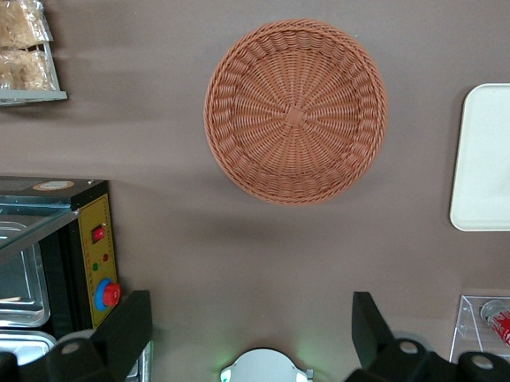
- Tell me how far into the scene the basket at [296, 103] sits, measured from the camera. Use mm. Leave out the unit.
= 584
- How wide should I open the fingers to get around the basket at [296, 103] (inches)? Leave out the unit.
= 11.4
